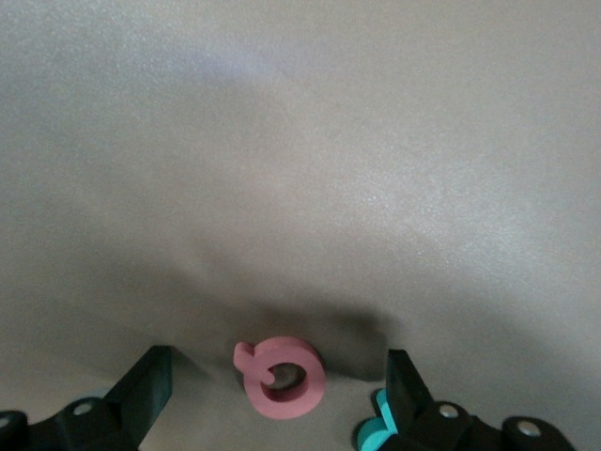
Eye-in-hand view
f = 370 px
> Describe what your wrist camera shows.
Two black gripper fingers are spread over a plain greyish-beige surface, with a pink Q-like letter piece between them and a teal piece partly hidden by the right finger.
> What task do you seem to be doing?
Picking up small colourful pieces
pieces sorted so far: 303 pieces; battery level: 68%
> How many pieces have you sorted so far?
303 pieces
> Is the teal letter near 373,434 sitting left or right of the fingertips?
Right
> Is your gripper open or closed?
The gripper is open, with its two black fingers spread apart.
